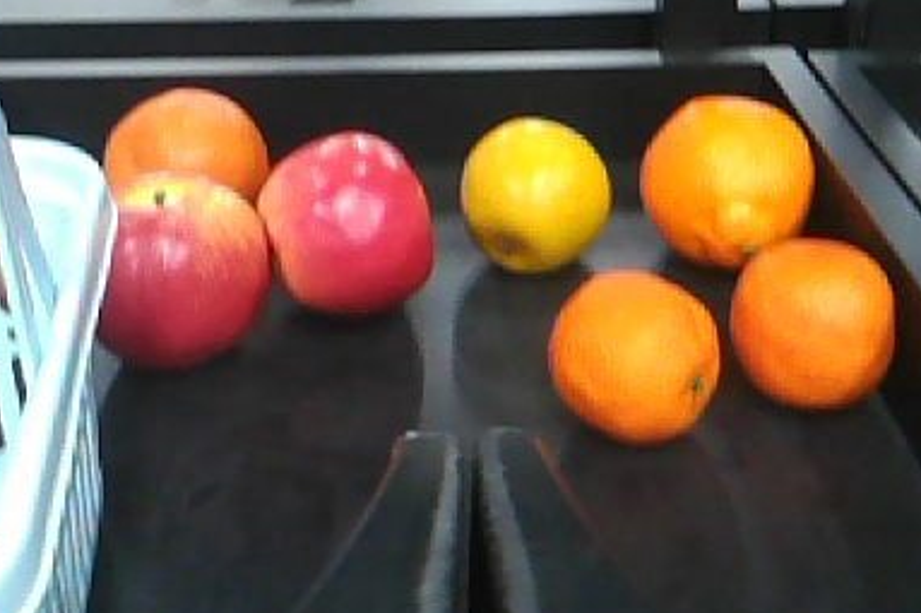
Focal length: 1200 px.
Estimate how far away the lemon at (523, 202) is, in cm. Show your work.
Actual size ≈ 8.2 cm
Edge pixels: (480, 247), (587, 139)
Size in pixels = √((587 - 480)² + (247 - 139)²) = 152 px
Depth = focal length · actual size / size in pixels = 1200 · 8.2 / 152 = 64.7 cm
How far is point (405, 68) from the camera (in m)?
0.768
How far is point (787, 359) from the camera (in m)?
0.525
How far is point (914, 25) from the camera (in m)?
0.774
